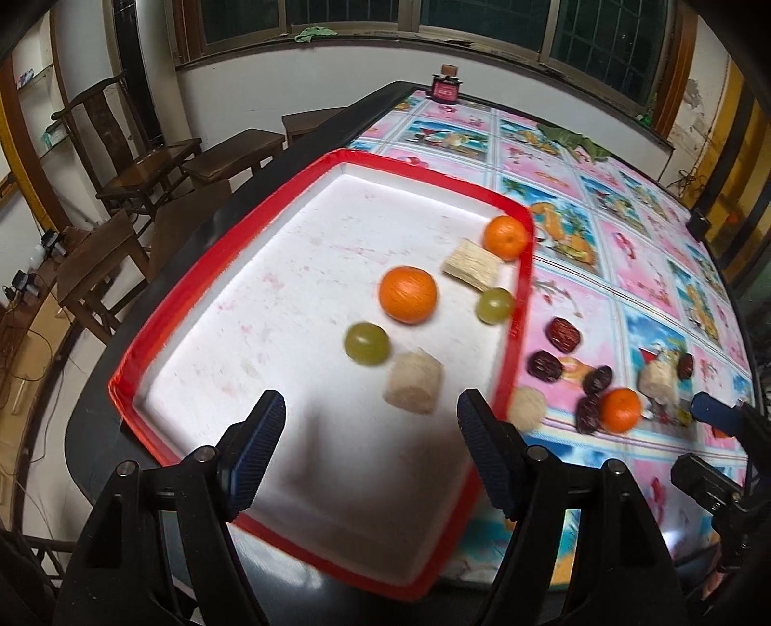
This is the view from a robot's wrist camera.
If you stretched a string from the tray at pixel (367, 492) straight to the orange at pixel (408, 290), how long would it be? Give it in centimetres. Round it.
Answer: I get 11 centimetres.
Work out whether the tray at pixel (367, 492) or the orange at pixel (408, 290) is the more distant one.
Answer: I'd go with the orange.
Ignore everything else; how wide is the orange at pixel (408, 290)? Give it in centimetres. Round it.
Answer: Somewhere near 3 centimetres.
